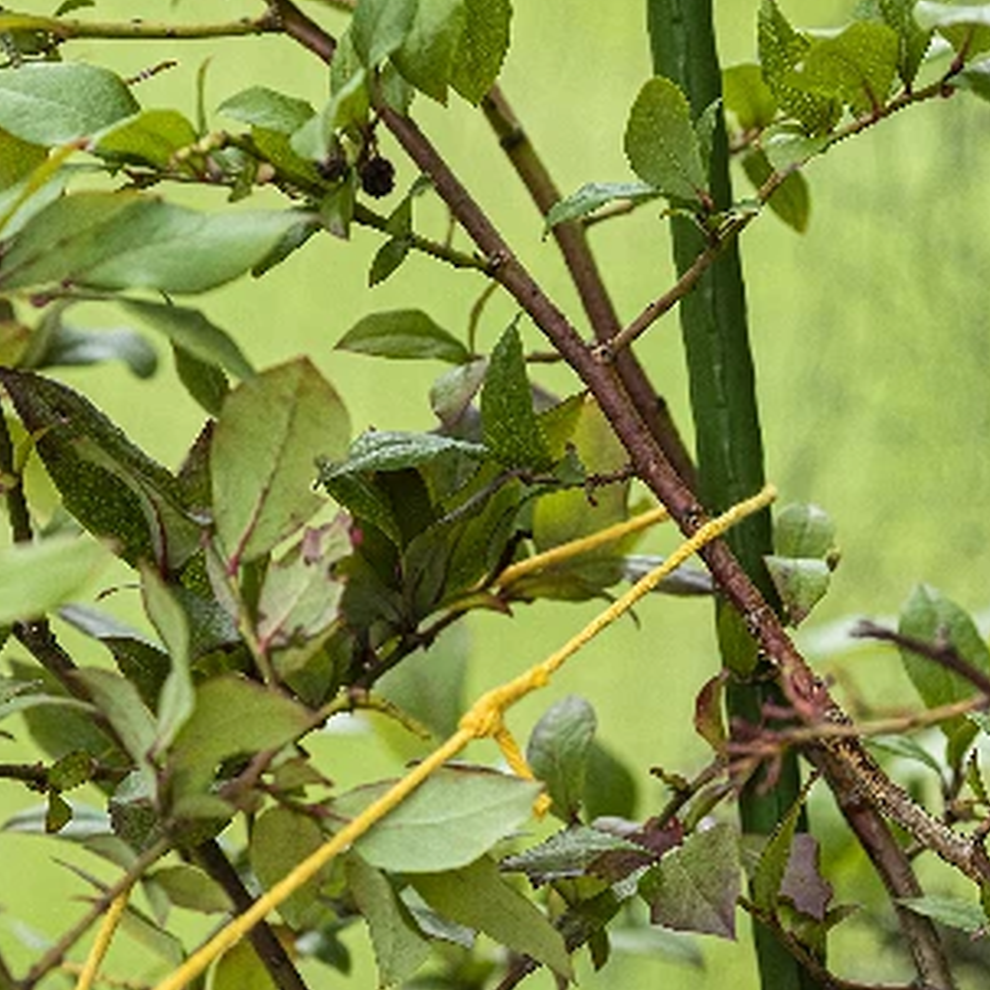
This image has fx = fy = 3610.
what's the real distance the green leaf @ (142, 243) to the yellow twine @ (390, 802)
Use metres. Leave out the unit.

0.106

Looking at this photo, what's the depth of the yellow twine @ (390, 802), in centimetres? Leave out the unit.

62.8

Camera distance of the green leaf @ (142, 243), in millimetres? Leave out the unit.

601

